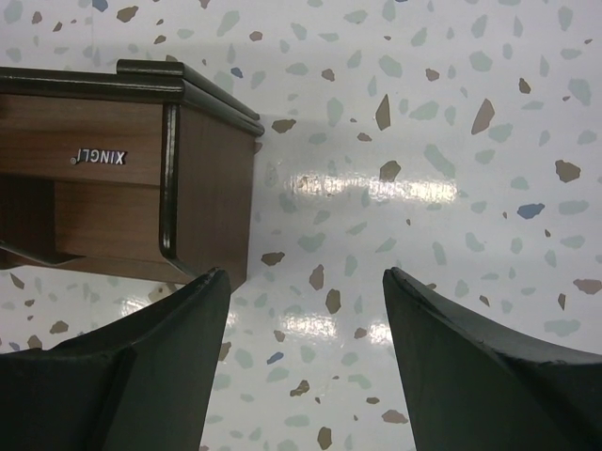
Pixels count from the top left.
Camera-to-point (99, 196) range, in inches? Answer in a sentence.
The estimated depth of point (99, 196) from the camera is 8.7 inches.
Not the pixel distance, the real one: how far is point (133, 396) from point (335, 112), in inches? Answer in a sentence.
In the real scene, point (133, 396) and point (335, 112) are separated by 10.2 inches, point to point.
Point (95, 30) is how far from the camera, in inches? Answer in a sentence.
Seen from the camera, point (95, 30) lies at a depth of 12.0 inches.
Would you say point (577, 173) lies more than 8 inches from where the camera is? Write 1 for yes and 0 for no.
1
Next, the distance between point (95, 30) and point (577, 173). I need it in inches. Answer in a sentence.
As the crow flies, point (95, 30) to point (577, 173) is 15.8 inches.
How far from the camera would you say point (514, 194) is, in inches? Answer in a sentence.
Point (514, 194) sits 11.1 inches from the camera.
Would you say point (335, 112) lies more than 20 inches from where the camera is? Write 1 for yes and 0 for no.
0
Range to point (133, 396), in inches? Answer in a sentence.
Point (133, 396) has a depth from the camera of 2.8 inches.
